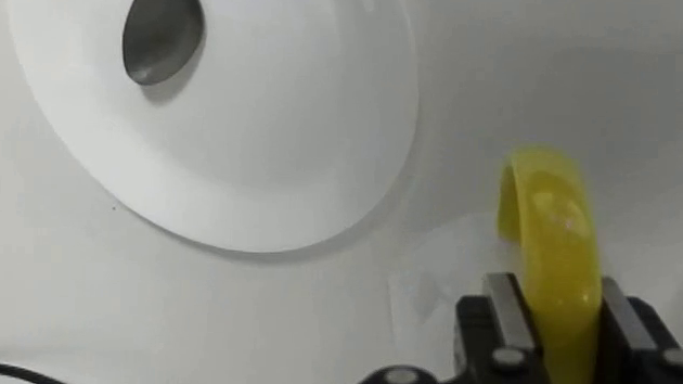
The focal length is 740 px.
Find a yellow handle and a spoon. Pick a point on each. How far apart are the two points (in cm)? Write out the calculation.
Yellow handle: at (542, 205), depth ~ 16.3 cm
Spoon: at (162, 37), depth ~ 31.9 cm
Gap in the image plane ~ 15.6 cm
Depth gap = 31.9 - 16.3 = 15.6 cm
Distance = sqrt(gap in the image plane**2 + depth gap**2) = sqrt(15.6**2 + 15.6**2) = 22.1 cm
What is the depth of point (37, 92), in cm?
34.7
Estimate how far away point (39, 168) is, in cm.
39.5
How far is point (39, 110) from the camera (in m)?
0.37
